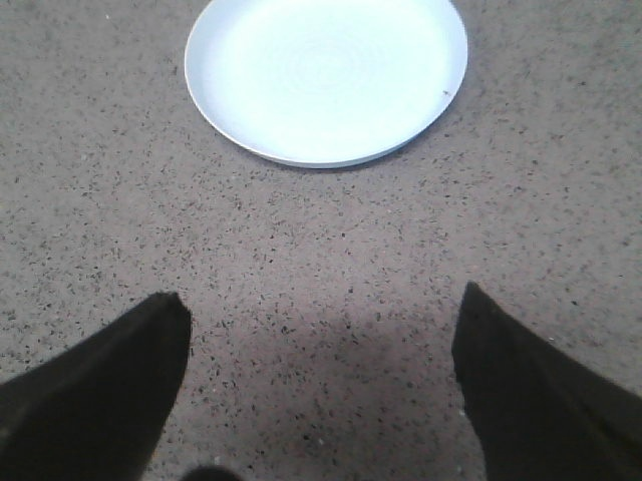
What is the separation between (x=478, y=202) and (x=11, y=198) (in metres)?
0.285

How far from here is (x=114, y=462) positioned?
8.3cm

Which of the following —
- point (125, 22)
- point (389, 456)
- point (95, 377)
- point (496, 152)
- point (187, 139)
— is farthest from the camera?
point (125, 22)

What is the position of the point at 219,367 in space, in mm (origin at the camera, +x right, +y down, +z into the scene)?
(-52, 76, 251)

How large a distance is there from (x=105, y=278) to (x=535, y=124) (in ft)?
0.894

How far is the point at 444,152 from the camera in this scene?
0.999 ft

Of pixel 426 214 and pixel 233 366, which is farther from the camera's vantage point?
pixel 426 214

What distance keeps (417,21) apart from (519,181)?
140 mm

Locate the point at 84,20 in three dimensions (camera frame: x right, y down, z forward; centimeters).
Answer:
(-18.3, -15.2, 38.2)

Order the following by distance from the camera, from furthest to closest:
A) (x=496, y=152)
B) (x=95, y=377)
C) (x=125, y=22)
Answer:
(x=125, y=22), (x=496, y=152), (x=95, y=377)

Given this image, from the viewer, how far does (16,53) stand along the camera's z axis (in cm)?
36.9

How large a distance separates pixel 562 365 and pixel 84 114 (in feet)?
1.108

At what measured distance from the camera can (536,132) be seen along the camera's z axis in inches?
12.03

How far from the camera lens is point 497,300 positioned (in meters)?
0.259

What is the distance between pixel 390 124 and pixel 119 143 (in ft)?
0.579

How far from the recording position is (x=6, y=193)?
0.310 m

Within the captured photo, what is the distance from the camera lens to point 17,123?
336mm

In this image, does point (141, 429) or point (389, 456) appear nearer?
point (141, 429)

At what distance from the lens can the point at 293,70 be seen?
345 millimetres

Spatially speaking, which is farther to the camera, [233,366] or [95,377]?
[233,366]

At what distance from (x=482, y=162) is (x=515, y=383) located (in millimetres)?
229

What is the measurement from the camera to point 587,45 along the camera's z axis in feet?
1.102

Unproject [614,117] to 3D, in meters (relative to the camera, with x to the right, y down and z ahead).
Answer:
(0.181, -0.062, 0.306)
